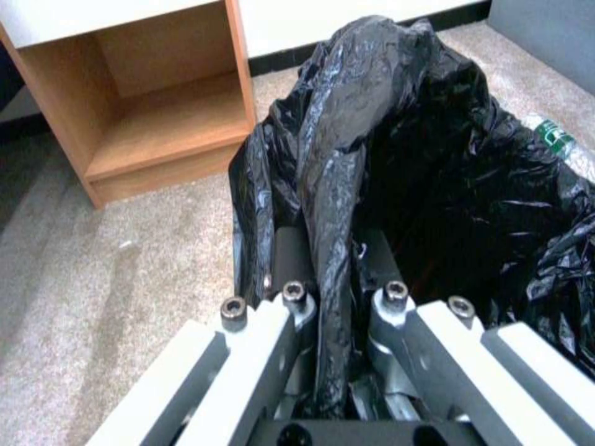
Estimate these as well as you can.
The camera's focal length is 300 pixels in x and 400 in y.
[request] Which object lies further away from the lens, the spot at pixel [170, 153] or the spot at pixel [90, 346]?
[reply] spot at pixel [170, 153]
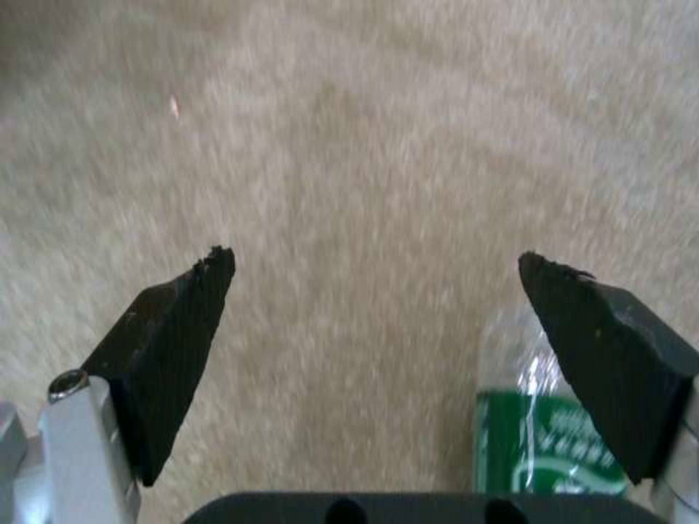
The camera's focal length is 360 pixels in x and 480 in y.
[request] Which object lies further away from the lens, the spot at pixel [156, 300] or the spot at pixel [20, 328]?
[reply] spot at pixel [20, 328]
